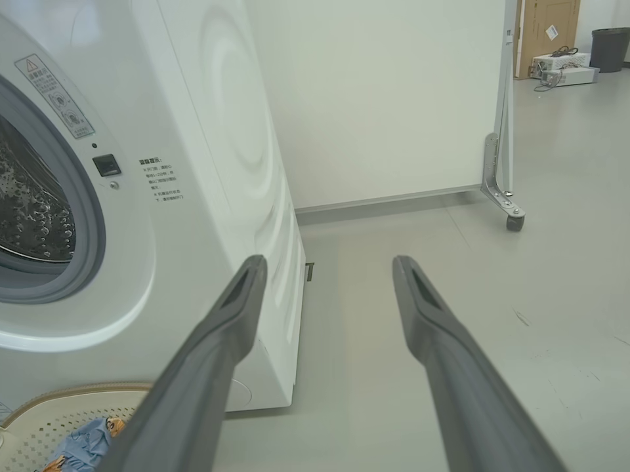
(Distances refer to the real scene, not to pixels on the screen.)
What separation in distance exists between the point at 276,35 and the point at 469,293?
82.6 cm

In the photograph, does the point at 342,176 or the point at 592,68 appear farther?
the point at 592,68

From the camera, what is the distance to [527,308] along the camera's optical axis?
686 mm

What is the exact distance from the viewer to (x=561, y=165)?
50.27 inches

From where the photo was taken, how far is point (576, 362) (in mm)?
552

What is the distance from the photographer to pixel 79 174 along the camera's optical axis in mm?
359

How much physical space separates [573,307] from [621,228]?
39.2cm

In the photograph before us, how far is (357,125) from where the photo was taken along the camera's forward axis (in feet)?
3.219

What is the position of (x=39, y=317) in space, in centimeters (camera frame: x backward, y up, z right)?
(-47.1, -12.5, -42.5)

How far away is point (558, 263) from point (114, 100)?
3.139ft

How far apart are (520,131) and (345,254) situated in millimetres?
1413

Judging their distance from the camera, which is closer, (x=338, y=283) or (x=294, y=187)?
(x=338, y=283)

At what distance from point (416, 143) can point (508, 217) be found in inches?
13.97

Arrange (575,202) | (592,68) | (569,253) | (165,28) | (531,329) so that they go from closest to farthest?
(165,28), (531,329), (569,253), (575,202), (592,68)

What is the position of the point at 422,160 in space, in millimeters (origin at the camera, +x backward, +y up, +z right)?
(-1031, 238, 337)

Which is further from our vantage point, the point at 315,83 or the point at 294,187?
the point at 294,187

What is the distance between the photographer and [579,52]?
3.099 m

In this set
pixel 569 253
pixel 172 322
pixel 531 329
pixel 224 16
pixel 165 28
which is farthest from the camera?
pixel 569 253

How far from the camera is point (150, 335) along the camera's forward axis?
456 mm

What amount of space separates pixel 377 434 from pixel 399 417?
0.050 metres

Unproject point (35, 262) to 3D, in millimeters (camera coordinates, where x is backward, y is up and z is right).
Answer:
(-512, -43, -463)

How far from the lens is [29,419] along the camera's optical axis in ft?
1.646

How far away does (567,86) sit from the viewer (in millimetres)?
2616
